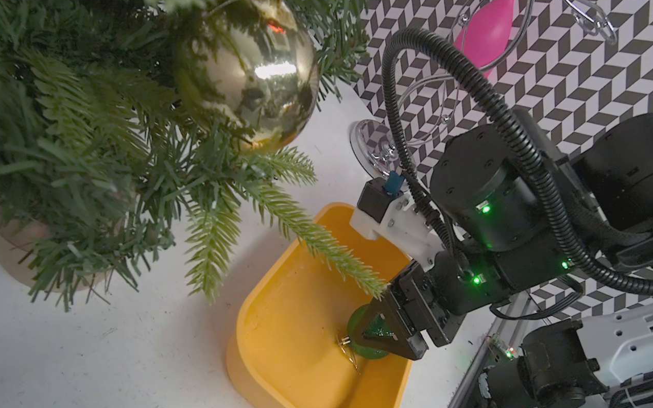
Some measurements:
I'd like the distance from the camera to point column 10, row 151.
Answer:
92 mm
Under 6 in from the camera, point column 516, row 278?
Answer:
No
